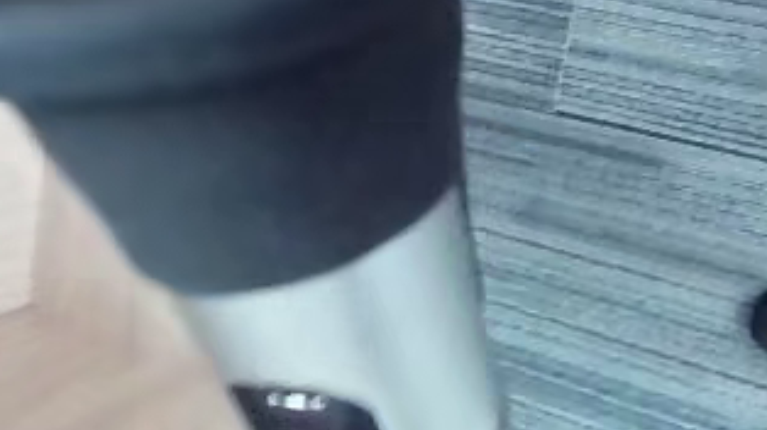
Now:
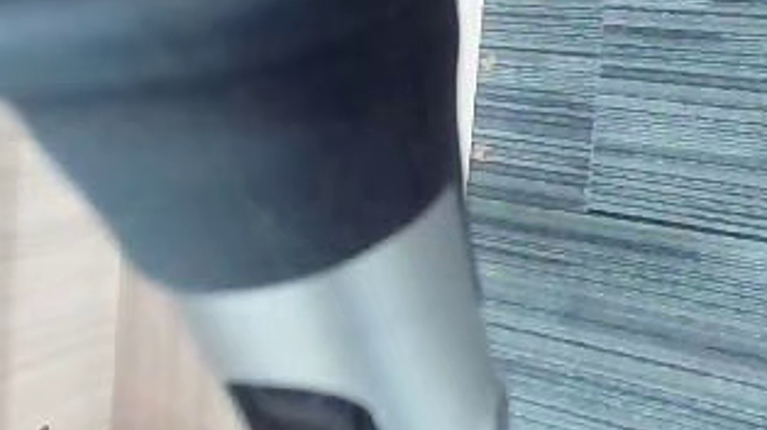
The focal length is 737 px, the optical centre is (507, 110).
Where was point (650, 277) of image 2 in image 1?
[612, 182]
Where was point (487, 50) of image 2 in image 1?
out of view
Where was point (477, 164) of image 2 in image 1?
hidden
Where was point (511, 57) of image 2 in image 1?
out of view
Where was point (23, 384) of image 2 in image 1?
out of view
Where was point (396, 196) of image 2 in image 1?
on the gripper
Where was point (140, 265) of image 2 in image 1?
on the gripper
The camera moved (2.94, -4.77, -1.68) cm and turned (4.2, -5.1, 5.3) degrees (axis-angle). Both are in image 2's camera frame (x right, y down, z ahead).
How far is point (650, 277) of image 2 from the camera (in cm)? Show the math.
Match in image 1: (612, 182)
Lens distortion: small
Corrected for the turn = (612, 182) rotated by (-4.2, 5.1, -5.3) degrees = (690, 225)
Parallax in y = 225 - 277 = -52 px
Pixels from centre = 225 - 110 = 115 px
Depth = (focal length × move down - pixels from centre × move ahead) / parallax = (737 × (-4.77) - 115 × (-1.68)) / (-52) = (-3515.49 - (-193.2)) / (-52) = -3322.29 / (-52) = 63.9 cm
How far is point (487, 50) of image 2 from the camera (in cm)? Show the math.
Match in image 1: out of view, so can't triangulate
Estimated depth ≈ 68.5 cm
